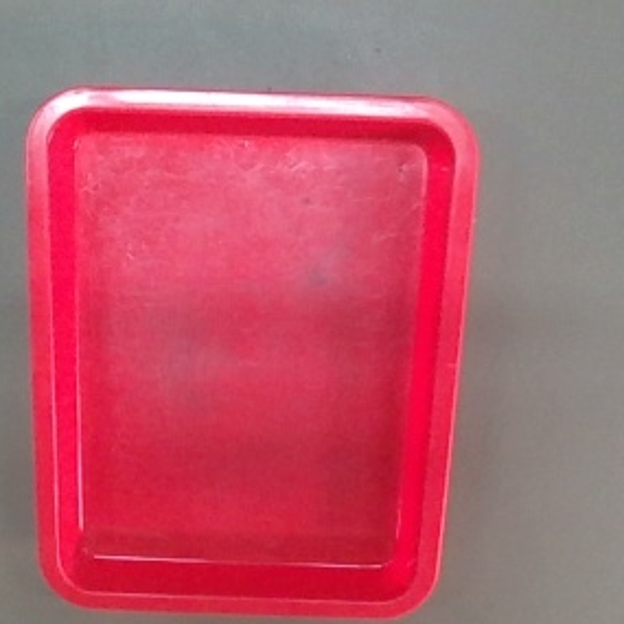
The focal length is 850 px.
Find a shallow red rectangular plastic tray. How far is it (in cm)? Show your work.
Position in the image: (250, 255)
Edge pixels: (236, 610), (253, 94)
Span in the image = √((253 - 236)² + (610 - 94)²) = 516 px
Real span ≈ 33.1 cm
Distance from the camera = focal length × real span / span in the image = 850 × 33.1 / 516 = 54.5 cm
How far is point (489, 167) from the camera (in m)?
0.520
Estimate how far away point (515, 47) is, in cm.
50.3
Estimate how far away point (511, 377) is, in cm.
55.2
